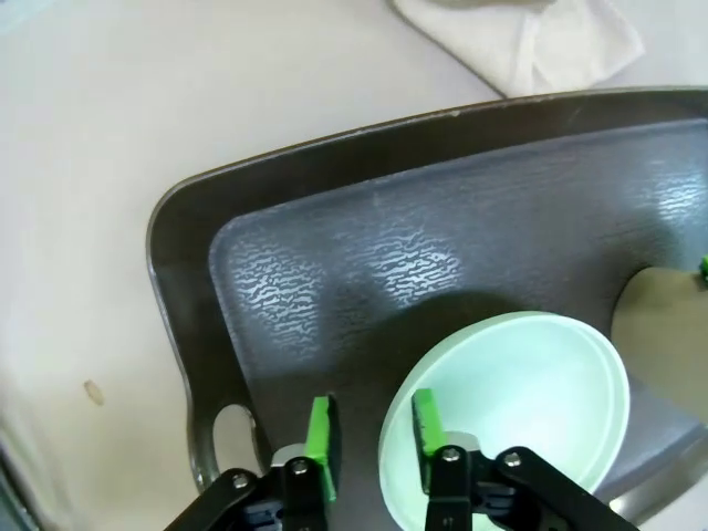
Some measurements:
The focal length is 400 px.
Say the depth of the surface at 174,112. About 16.4 centimeters.
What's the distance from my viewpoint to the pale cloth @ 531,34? About 17.9 centimeters.
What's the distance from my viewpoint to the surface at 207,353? About 16.5 centimeters.
